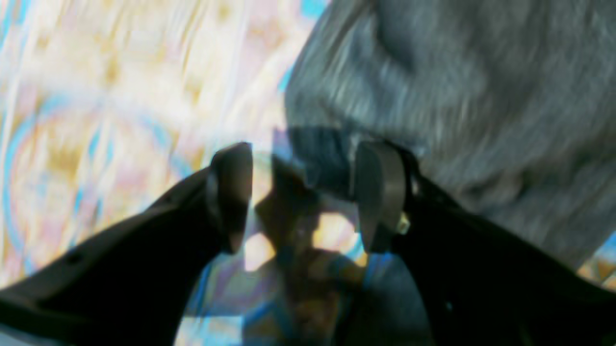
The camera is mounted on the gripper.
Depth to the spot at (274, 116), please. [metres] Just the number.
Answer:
0.115
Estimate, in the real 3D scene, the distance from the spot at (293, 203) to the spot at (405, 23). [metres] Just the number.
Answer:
0.093
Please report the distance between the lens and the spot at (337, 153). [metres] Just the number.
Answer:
0.117
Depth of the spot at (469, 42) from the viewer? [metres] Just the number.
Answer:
0.115
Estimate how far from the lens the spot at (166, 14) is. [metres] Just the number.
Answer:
0.106
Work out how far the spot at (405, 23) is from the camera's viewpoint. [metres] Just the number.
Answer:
0.113
